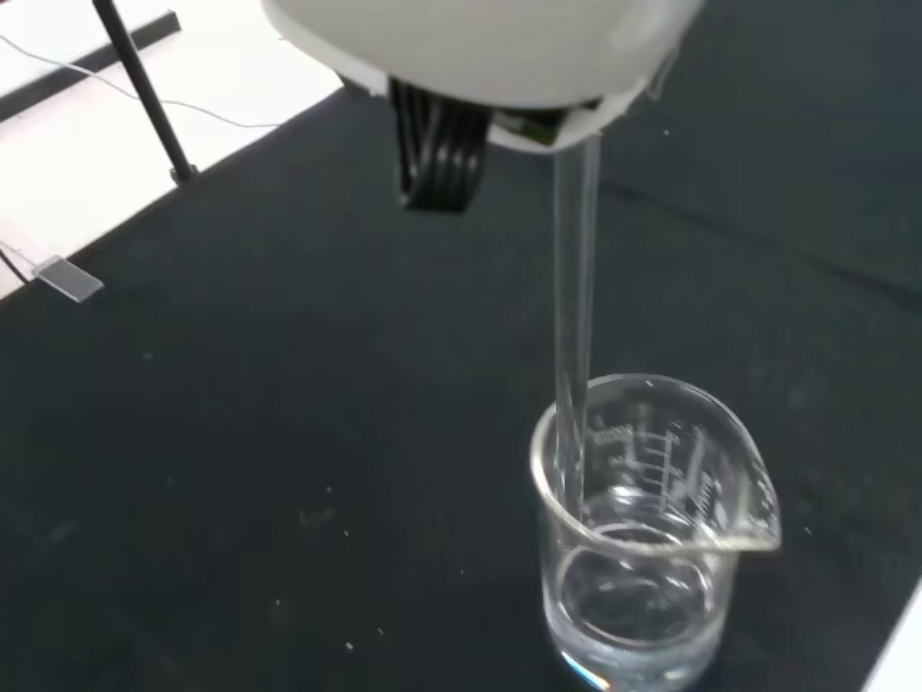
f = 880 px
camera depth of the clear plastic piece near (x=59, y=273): 0.517 meters
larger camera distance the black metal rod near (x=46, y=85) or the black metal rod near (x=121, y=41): The black metal rod near (x=46, y=85)
